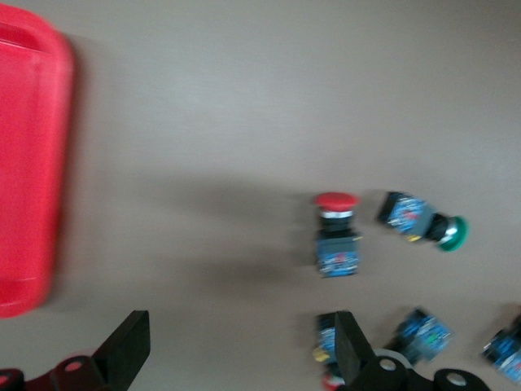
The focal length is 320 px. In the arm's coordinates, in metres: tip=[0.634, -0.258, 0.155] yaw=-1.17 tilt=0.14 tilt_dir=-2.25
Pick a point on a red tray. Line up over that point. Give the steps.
Red tray: pixel (35, 53)
Going straight down, the gripper lands at: (242, 227)
Offset right in the image ~ -0.176 m
Offset up in the image ~ 0.167 m
Image right, in the arm's axes = (cos(yaw), sin(yaw)) = (cos(-1.17), sin(-1.17)) = (0.390, -0.921)
Image up, in the arm's axes = (-sin(yaw), cos(yaw)) = (0.921, 0.390)
Move = offset right * image right + offset up * image up = -0.176 * (0.390, -0.921) + 0.167 * (0.921, 0.390) = (0.085, 0.227) m
Goal = tip + move = (0.634, -0.258) + (0.085, 0.227) = (0.719, -0.031) m
Length of the move = sqrt(0.085**2 + 0.227**2) = 0.242 m
Lined up already (within 0.02 m)? 0.242 >= 0.02, so no
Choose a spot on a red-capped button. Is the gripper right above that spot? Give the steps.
Red-capped button: pixel (331, 201)
Going straight down, the gripper lands at: (242, 227)
Offset right in the image ~ 0.086 m
Offset up in the image ~ 0.029 m
Image right, in the arm's axes = (cos(yaw), sin(yaw)) = (cos(-1.17), sin(-1.17)) = (0.390, -0.921)
Image up, in the arm's axes = (-sin(yaw), cos(yaw)) = (0.921, 0.390)
Move = offset right * image right + offset up * image up = 0.086 * (0.390, -0.921) + 0.029 * (0.921, 0.390) = (0.060, -0.068) m
Goal = tip + move = (0.634, -0.258) + (0.060, -0.068) = (0.694, -0.326) m
Length of the move = sqrt(0.060**2 + (-0.068)**2) = 0.091 m
Lined up (within 0.02 m)? 0.091 >= 0.02, so no
